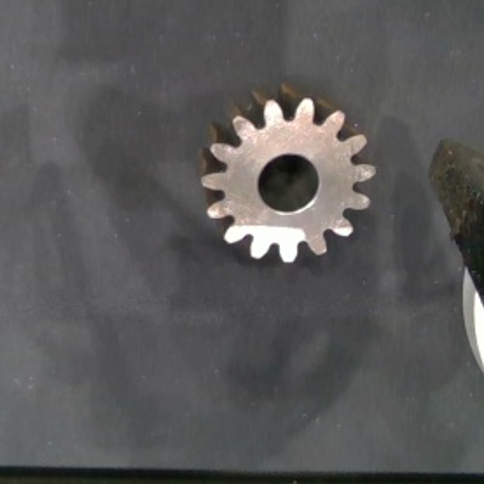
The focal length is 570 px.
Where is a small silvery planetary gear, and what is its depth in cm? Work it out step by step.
Position in the image: (282, 172)
Opposite edges: (226, 229), (343, 127)
Apparent span = √((343 − 226)² + (229 − 127)²) = 155 px
Actual span ≈ 3.8 cm
Distance from the camera = focal length × actual span ÷ apparent span = 570 × 3.8 ÷ 155 = 14.0 cm
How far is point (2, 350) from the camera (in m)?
0.182
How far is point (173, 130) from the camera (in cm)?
16.0
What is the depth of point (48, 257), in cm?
17.3
